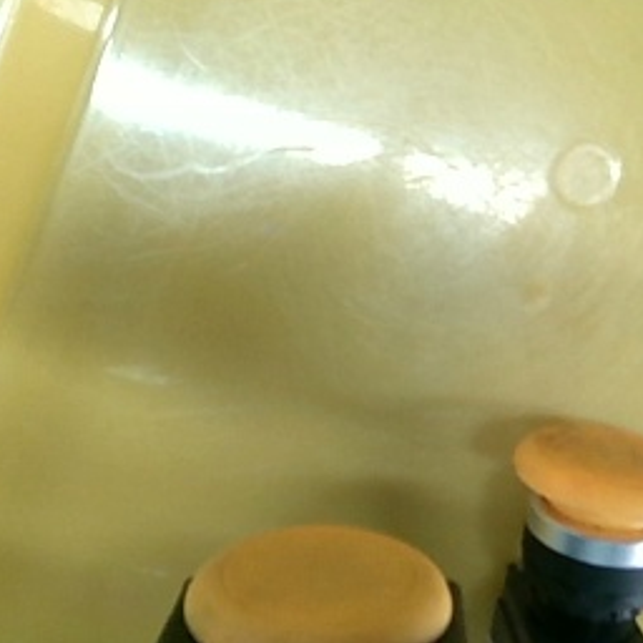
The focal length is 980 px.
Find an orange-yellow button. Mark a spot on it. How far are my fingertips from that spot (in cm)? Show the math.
Where the fingertips would meet: pixel (326, 642), depth: about 16.4 cm
Orange-yellow button: pixel (320, 606), depth: about 13.2 cm
Forward = object depth - fingertip depth = 13.2 - 16.4 = -3.2 cm
Right of the fingertips: about 0.1 cm
Down from the fingertips: about -1.6 cm
Straight-line distance = sqrt(forward^2 + right^2 + down^2) = sqrt((-3.2)^2 + 0.1^2 + (-1.6)^2) = 3.6 cm
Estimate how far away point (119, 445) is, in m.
0.212
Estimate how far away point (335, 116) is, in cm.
21.1
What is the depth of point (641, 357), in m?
0.224
